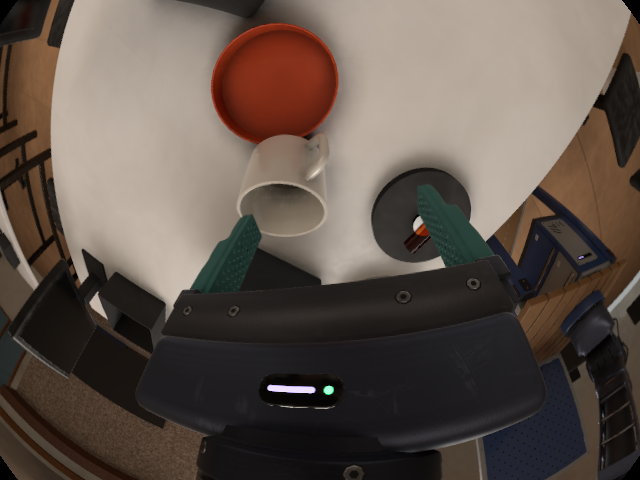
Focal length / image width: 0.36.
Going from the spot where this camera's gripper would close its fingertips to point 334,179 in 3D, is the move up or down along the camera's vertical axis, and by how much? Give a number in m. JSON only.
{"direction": "up", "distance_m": 0.075}

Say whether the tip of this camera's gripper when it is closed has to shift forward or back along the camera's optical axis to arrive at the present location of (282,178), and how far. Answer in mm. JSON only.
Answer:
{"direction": "forward", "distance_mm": 79}

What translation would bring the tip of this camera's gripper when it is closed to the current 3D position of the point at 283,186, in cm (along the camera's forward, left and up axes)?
(20.3, 6.6, 6.5)

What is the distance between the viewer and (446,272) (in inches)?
2.35

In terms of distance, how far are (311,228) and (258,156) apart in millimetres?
116

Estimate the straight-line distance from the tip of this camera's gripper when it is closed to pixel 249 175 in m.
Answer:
0.14

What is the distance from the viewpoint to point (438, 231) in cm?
10.6

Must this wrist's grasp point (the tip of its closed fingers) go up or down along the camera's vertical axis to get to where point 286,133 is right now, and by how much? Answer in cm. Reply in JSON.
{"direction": "up", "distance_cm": 13.4}

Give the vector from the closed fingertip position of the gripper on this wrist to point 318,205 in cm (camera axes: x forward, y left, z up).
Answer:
(15.9, 1.1, 2.8)

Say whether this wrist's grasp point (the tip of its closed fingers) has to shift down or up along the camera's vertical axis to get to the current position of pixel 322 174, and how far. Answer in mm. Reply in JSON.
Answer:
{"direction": "up", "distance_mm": 62}

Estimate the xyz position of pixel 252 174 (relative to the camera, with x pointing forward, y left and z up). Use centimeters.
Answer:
(24.5, 7.5, 7.3)

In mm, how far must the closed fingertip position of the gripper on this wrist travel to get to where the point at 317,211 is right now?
159

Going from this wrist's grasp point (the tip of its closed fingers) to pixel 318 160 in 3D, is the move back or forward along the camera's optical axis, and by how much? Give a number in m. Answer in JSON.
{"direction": "forward", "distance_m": 0.074}

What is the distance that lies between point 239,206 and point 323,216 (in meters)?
0.10

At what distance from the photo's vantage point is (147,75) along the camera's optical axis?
0.24 meters

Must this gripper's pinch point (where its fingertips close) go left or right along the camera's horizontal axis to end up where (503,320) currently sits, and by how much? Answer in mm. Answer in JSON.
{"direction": "right", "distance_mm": 35}

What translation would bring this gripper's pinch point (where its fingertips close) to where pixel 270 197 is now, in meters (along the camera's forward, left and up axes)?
(0.189, 0.084, 0.045)

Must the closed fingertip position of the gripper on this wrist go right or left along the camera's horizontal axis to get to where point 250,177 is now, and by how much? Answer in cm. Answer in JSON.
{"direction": "left", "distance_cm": 8.7}

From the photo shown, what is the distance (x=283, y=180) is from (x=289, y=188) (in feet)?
0.43

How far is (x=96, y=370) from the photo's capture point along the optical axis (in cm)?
204.5
